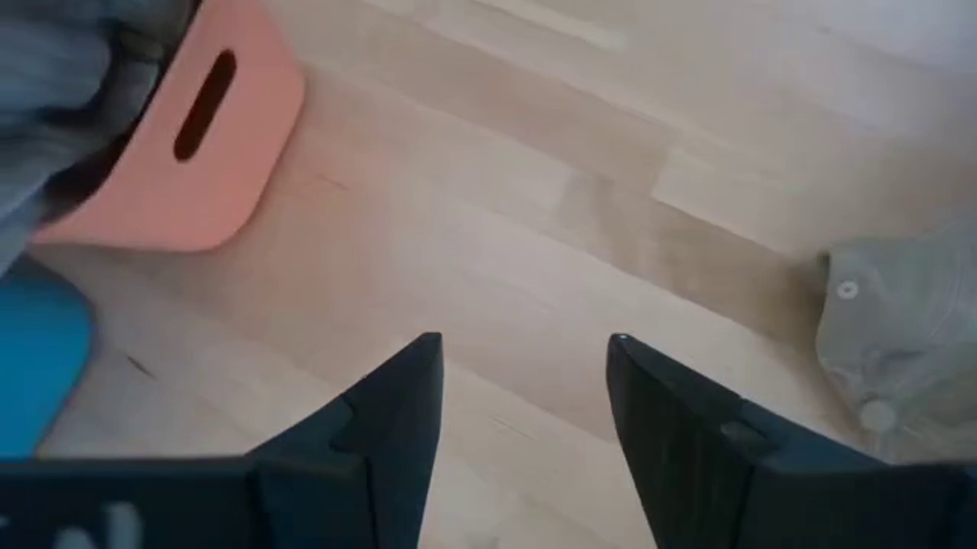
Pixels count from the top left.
Prompt: If only the left half of the picture were kept, would the orange bin at <193, 145> be cropped out?
Response: no

Prompt: To reach the orange bin at <193, 145> from the image centre, should the gripper move away from or towards the image's right edge?
Response: away from

Prompt: On a centred gripper, which side is a bumper pad against the loose hat least needed, right or left?
Response: left

